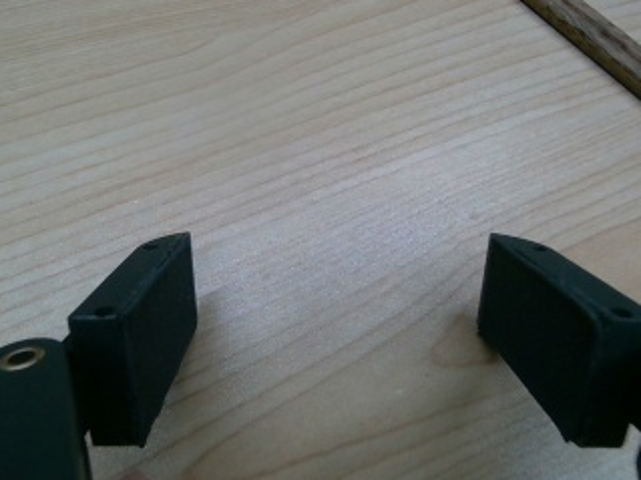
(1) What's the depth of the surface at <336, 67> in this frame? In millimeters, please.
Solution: Around 151mm
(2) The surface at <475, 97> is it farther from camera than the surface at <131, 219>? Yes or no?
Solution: Yes
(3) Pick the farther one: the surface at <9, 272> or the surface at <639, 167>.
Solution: The surface at <639, 167>
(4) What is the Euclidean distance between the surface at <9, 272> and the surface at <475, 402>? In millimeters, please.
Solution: Around 119mm
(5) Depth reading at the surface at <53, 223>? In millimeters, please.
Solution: Around 116mm
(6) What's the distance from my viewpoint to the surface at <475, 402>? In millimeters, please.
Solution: Around 100mm
